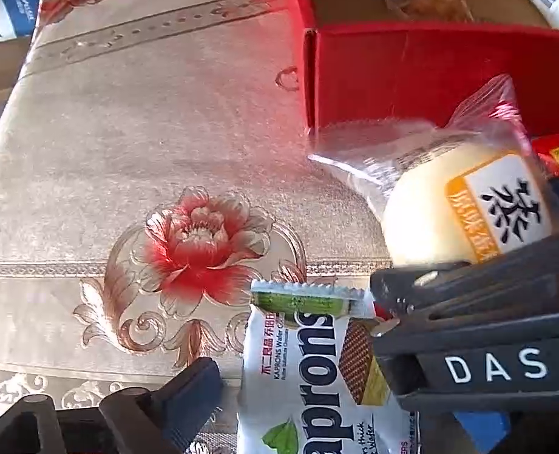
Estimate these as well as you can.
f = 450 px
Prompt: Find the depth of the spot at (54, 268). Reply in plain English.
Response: The scene depth at the spot at (54, 268) is 18.5 cm.

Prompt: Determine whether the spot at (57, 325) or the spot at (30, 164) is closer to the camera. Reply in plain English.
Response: Of the spot at (57, 325) and the spot at (30, 164), the camera is closer to the spot at (57, 325).

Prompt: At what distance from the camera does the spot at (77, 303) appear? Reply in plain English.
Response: The distance between the camera and the spot at (77, 303) comes out to 17.7 cm.

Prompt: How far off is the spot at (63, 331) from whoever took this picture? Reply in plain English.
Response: The depth of the spot at (63, 331) is 17.0 cm.

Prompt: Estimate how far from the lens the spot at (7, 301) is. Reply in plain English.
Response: Judging by eye, the spot at (7, 301) is 17.9 cm from the camera.

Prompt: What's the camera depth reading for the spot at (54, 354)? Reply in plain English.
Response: The camera sees the spot at (54, 354) at a depth of 16.5 cm.

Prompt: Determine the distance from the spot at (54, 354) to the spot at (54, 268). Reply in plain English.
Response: Going straight from the spot at (54, 354) to the spot at (54, 268) covers 3.9 cm.

